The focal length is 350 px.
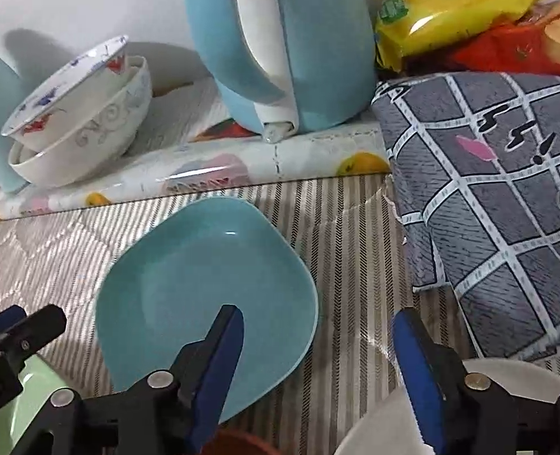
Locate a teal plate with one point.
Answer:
(204, 287)

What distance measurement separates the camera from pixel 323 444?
159 mm

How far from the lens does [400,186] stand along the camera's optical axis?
19.5 centimetres

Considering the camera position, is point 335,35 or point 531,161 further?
point 335,35

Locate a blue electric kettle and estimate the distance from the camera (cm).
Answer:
(271, 7), 19.1 cm

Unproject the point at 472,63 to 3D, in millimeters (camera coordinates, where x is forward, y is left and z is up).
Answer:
(227, -155, 136)

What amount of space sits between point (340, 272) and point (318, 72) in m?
0.142

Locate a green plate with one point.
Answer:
[13,411]

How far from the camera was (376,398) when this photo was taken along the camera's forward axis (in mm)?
166

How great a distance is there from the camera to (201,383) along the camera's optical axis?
79mm

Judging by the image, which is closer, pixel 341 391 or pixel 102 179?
pixel 341 391

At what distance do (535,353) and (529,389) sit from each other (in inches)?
0.60

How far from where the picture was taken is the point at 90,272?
0.274m

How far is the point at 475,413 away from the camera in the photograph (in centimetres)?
6.1

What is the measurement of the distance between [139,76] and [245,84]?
6.82 inches

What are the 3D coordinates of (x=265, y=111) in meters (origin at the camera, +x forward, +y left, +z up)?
(0.248, 0.012, 0.086)

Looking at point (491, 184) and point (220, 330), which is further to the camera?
point (491, 184)

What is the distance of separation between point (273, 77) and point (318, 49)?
38 mm

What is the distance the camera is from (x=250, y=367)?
0.186 meters

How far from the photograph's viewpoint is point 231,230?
0.771 feet
